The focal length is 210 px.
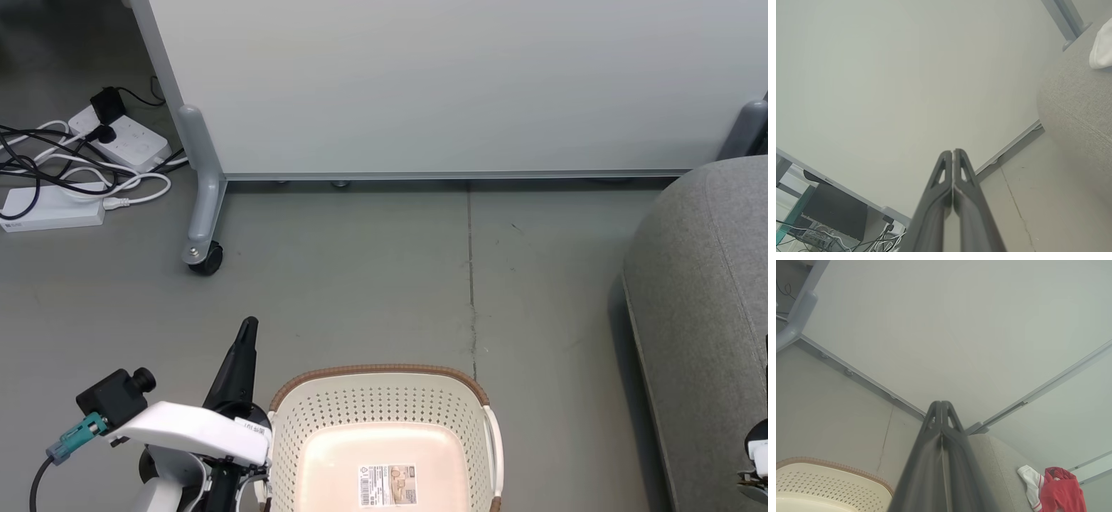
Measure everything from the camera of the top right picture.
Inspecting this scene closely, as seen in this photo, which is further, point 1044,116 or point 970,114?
point 970,114

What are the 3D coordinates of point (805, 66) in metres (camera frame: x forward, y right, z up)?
(0.603, -0.405, 0.175)

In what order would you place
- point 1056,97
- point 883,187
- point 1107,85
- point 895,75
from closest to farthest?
point 1107,85
point 1056,97
point 895,75
point 883,187

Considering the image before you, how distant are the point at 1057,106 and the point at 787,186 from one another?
180.8cm

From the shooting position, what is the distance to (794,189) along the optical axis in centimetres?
152.7

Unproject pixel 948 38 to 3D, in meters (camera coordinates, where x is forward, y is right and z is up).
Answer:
(0.606, 0.014, 0.260)

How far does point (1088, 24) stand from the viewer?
1.995 ft

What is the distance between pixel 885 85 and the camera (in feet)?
2.145

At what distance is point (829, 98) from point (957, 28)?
0.452 meters

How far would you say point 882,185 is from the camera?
831 millimetres

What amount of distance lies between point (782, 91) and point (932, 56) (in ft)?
1.546

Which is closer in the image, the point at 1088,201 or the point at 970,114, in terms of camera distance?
the point at 1088,201

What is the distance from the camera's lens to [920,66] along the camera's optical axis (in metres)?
0.636

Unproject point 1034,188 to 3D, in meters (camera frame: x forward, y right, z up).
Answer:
(0.657, 0.292, -0.202)

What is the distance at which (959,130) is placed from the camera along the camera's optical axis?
2.458 feet

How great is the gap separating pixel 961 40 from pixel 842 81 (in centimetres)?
38.2

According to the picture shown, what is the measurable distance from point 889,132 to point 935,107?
18.4 cm

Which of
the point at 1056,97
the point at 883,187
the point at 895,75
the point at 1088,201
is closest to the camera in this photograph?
the point at 1056,97

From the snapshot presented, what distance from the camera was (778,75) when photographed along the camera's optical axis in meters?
0.608

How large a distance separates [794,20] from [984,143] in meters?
0.698

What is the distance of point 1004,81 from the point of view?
67.8cm

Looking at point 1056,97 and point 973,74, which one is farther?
point 973,74

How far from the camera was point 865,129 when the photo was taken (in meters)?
0.717
